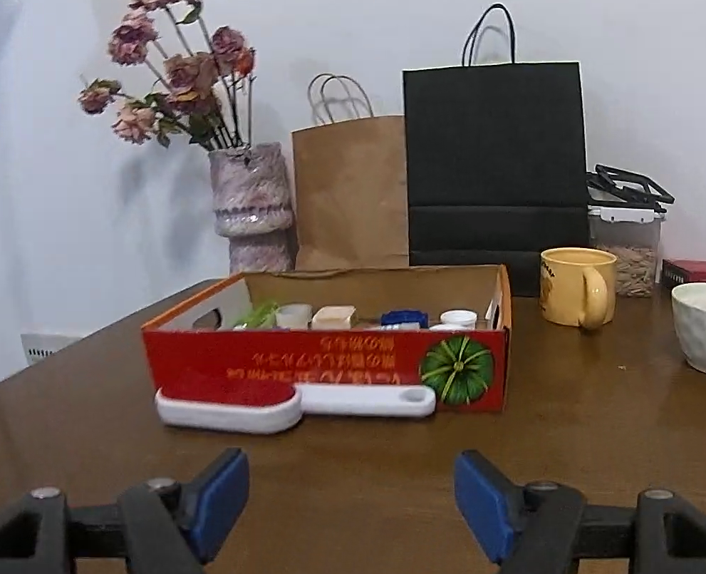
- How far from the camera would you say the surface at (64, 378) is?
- about 0.561 m
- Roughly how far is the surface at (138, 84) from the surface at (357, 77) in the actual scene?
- about 0.484 m
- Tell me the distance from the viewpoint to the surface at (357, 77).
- about 0.845 m
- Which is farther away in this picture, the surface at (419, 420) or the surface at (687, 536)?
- the surface at (419, 420)
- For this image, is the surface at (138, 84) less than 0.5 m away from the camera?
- no
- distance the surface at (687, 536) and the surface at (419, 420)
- about 0.342 m
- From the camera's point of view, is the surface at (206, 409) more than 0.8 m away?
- no
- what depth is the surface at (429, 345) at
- about 0.404 m
